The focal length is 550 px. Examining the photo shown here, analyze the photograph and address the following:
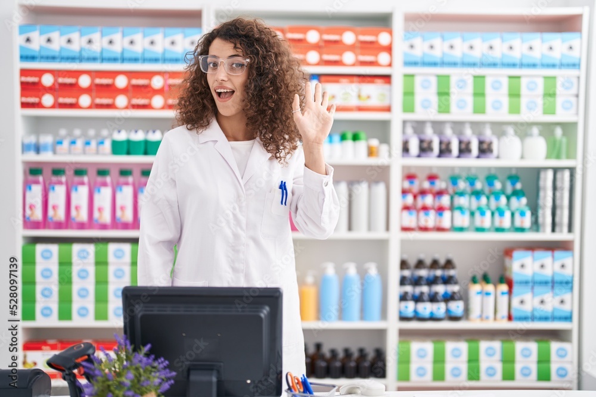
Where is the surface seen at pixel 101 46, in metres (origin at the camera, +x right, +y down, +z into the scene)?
(-1.09, -0.85, 3.04)

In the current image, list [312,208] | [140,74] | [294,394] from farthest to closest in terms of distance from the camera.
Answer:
1. [140,74]
2. [312,208]
3. [294,394]

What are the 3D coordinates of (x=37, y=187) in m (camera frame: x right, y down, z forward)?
(-1.43, -0.06, 3.00)

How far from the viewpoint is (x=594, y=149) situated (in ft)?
10.2

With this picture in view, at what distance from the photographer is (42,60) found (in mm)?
3008

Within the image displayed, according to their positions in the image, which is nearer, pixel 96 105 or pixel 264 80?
pixel 264 80

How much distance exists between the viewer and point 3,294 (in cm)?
315

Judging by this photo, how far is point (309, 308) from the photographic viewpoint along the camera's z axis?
317 cm

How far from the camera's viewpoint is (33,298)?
2990mm

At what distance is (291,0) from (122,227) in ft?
5.66

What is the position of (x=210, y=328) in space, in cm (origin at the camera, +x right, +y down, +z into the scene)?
(-18, 27, 113)

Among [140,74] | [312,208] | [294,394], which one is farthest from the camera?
[140,74]

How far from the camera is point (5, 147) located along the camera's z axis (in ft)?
10.1

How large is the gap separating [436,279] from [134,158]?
73.3 inches

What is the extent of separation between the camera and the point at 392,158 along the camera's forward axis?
312cm

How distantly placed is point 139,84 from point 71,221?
865 millimetres

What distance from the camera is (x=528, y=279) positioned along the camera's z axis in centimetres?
316

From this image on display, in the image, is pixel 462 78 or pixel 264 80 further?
pixel 462 78

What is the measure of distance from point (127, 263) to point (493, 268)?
2.24 meters

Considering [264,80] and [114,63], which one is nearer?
[264,80]

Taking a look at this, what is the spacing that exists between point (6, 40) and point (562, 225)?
3369 millimetres

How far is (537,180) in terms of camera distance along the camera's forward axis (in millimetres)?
3418

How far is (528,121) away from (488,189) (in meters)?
0.47
